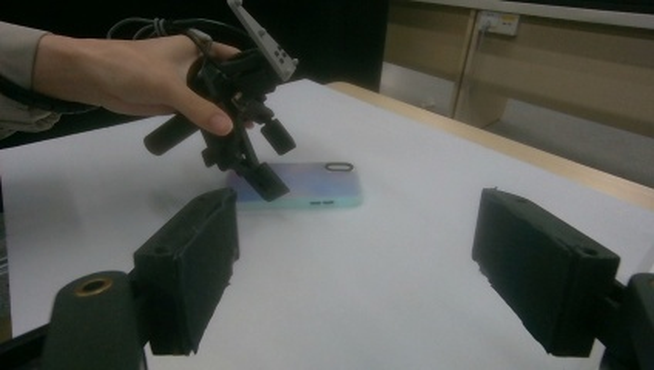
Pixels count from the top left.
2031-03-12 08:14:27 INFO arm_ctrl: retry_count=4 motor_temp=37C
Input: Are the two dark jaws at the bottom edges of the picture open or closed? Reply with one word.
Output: Open
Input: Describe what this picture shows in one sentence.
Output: A hand holds a black mechanical device over a pastel phone or phone case on a white-covered table, with two dark gripper jaws in the foreground.
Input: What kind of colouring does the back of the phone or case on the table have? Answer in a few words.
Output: Shiny blend of pastel colours
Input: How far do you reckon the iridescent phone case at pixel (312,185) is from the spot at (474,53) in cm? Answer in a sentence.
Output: The direct distance between the iridescent phone case at pixel (312,185) and the spot at (474,53) works out to 156.7 cm.
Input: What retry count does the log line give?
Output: The log line gives a retry count of 4.
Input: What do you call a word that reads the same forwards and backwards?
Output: A palindrome
